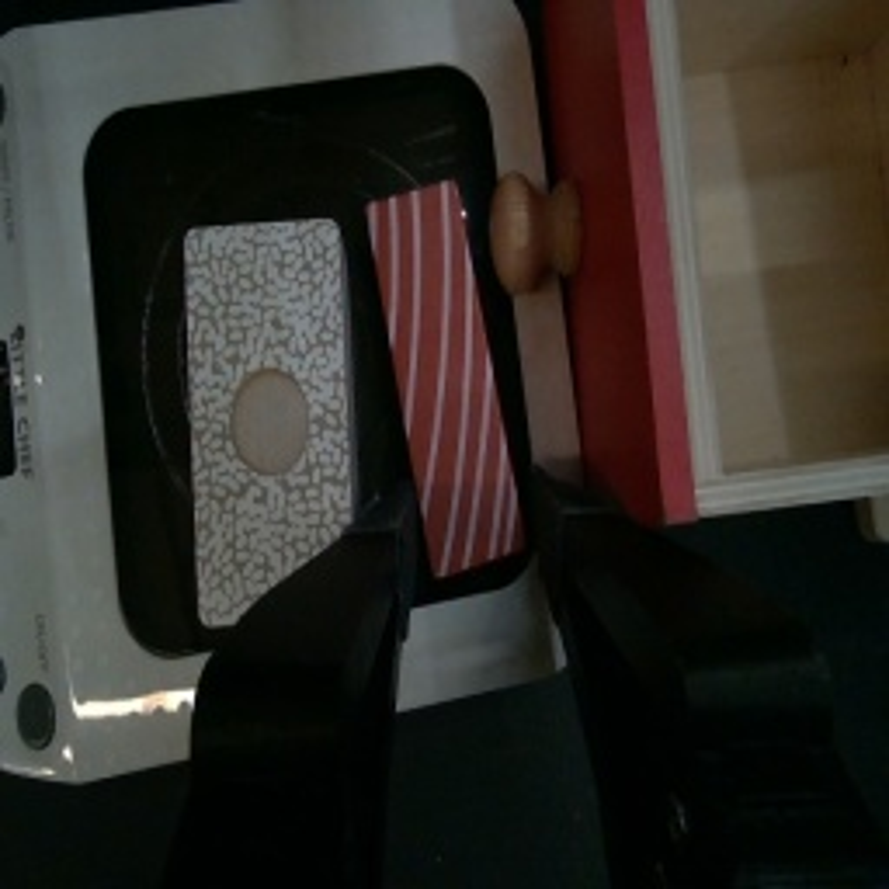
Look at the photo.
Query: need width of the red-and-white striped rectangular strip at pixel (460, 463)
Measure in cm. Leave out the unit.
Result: 2.5
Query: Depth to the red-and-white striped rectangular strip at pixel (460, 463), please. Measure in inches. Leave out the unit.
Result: 5.7
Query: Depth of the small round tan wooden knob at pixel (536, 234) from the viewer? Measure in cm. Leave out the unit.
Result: 14.1
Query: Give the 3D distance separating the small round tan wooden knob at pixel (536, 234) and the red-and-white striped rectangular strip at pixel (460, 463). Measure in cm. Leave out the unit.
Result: 4.9
